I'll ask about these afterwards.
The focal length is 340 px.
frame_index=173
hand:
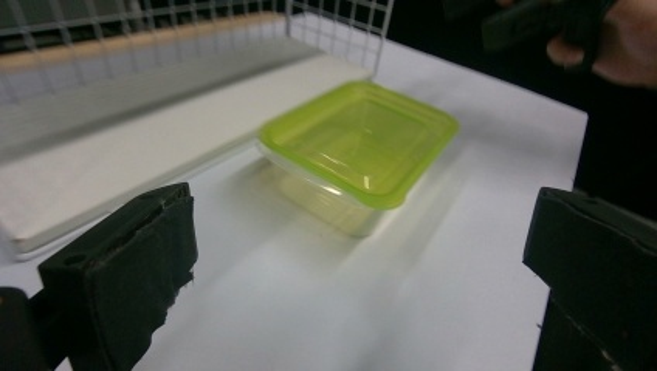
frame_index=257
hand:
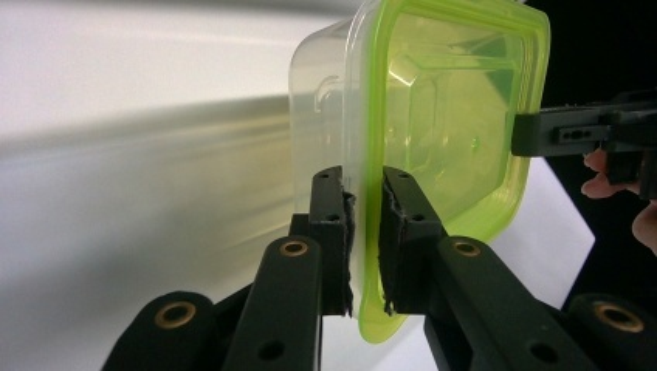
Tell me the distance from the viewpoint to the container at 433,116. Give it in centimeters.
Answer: 17.6 centimeters
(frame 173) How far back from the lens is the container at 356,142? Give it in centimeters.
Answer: 32.7 centimeters
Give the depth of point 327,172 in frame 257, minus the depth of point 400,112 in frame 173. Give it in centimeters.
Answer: -19.7 centimeters
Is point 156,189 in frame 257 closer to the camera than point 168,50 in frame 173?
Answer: yes
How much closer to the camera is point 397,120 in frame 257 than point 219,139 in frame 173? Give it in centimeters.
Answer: 11.5 centimeters
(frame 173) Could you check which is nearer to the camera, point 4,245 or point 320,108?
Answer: point 4,245
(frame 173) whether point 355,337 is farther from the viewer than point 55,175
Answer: no
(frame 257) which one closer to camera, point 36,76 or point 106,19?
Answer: point 36,76
